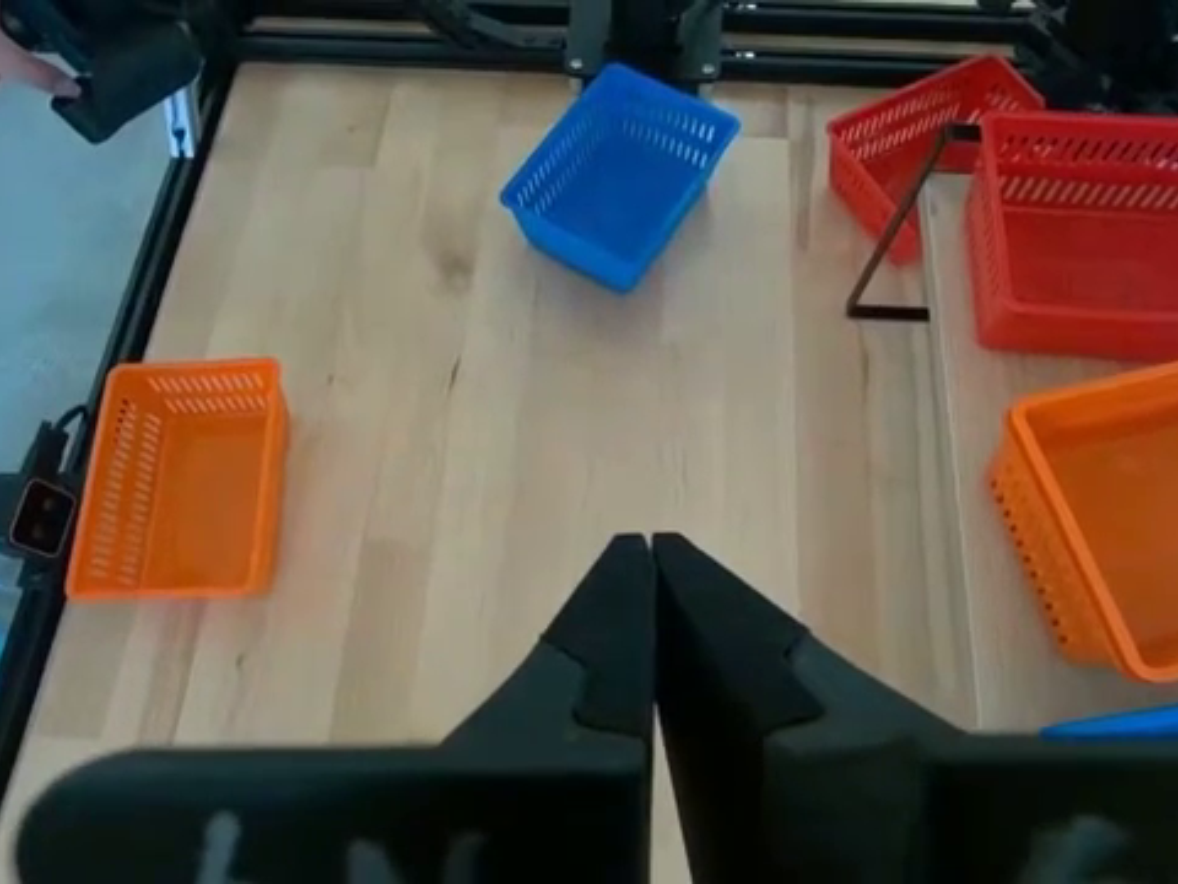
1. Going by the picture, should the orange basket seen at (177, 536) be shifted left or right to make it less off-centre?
right
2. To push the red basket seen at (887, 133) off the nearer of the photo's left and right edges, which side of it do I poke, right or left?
left
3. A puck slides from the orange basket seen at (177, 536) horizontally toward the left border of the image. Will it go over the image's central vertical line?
no
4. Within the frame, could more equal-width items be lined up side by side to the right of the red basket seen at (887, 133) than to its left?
no
